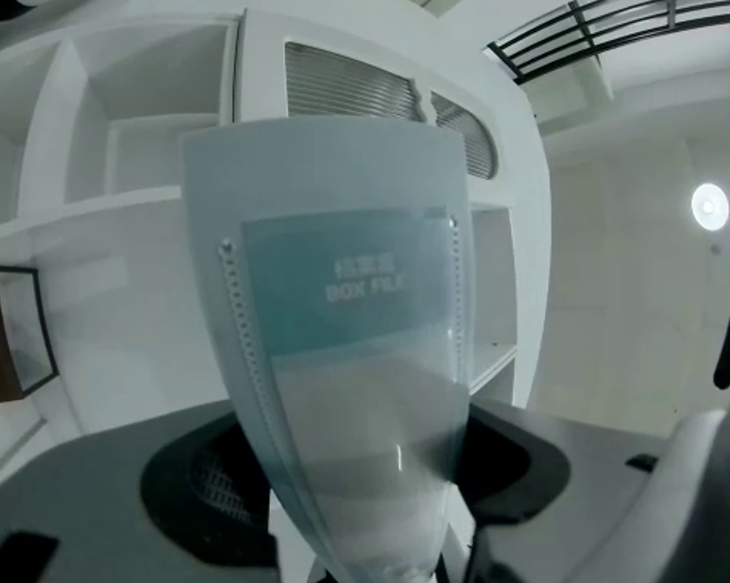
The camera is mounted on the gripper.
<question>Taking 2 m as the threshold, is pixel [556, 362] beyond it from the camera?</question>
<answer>Yes.</answer>
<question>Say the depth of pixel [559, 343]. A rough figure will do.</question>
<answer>2.74 m.</answer>
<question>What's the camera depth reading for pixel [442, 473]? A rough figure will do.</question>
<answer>0.08 m.</answer>
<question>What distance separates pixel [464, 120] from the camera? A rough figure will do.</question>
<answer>0.43 m.</answer>
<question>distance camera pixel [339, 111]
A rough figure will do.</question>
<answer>0.27 m.</answer>
